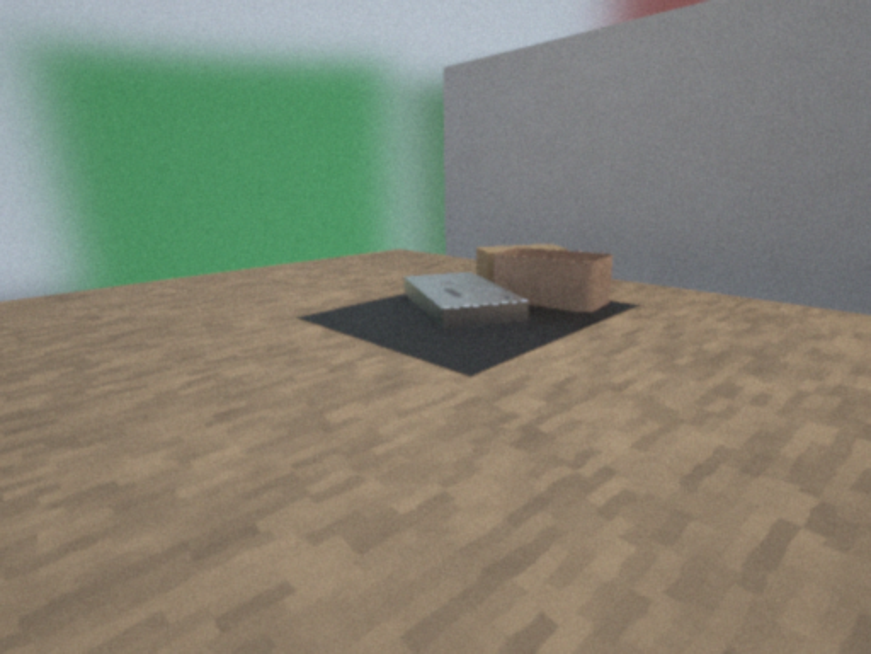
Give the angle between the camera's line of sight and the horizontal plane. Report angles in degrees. approximately 16 degrees
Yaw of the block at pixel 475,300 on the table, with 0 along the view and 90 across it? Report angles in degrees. approximately 16 degrees
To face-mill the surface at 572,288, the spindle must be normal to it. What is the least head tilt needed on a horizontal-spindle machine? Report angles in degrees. approximately 0 degrees
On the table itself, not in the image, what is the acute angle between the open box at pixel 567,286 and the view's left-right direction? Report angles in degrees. approximately 38 degrees
